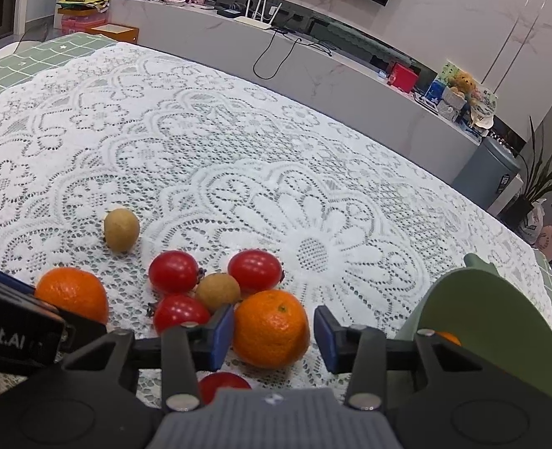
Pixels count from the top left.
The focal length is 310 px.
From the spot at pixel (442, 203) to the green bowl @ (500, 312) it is 10.2 inches.
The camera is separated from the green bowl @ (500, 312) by 7.3 inches.
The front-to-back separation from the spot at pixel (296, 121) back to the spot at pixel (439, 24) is 33.5 inches.
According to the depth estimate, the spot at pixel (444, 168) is 60.6 inches from the camera.
